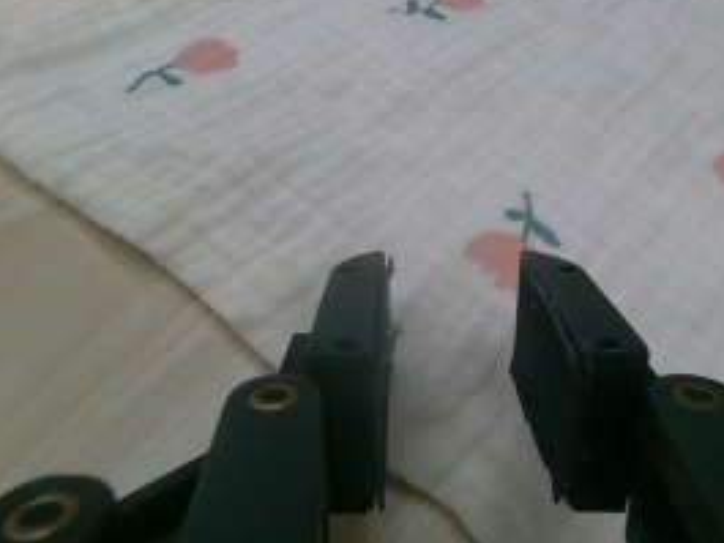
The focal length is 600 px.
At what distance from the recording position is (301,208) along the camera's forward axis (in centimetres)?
13.8

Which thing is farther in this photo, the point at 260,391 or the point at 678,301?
the point at 678,301

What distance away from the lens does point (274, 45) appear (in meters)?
0.166

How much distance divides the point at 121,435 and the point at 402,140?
9.3 cm

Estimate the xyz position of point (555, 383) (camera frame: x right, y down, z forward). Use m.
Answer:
(0.026, 0.015, 0.079)

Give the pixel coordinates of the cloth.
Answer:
(637,102)

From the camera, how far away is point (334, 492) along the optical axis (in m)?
0.073

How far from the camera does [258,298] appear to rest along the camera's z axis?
0.126 m

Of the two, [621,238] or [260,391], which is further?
[621,238]

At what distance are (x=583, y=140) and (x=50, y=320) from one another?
13.4 centimetres

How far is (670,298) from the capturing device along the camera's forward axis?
0.438 ft

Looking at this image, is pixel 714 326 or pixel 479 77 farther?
pixel 479 77

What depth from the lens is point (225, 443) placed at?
0.206 ft

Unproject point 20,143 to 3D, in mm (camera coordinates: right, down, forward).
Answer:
(-79, -30, 141)

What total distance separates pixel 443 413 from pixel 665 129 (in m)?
0.107

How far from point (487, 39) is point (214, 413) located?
13.1cm

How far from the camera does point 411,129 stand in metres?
0.153

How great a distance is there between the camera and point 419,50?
0.555 feet
